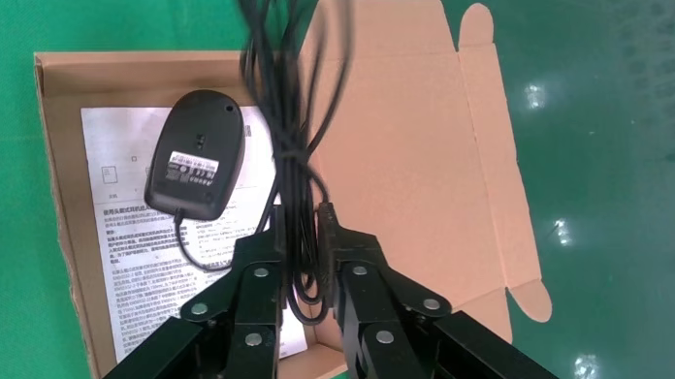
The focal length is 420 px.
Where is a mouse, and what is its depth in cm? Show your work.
Pixel: (195, 166)
Edge pixels: (181, 217), (215, 91)
Span in pixels = √((215 - 181)² + (217 - 91)²) = 131 px
Actual span ≈ 9.4 cm
Distance = focal length · actual span / span in pixels = 420 · 9.4 / 131 = 30.1 cm
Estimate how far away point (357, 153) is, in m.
0.337
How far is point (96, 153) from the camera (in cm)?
29.4
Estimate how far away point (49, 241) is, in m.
0.273
